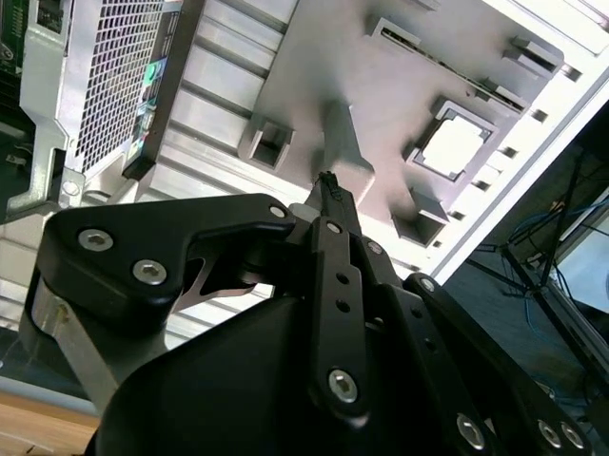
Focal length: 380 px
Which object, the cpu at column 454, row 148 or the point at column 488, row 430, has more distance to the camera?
cpu at column 454, row 148
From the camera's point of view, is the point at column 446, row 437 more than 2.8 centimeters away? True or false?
true
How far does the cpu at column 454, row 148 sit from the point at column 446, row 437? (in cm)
31.2
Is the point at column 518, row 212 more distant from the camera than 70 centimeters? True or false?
true
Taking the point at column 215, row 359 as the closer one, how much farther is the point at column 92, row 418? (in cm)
78.3
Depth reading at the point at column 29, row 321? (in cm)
8.4
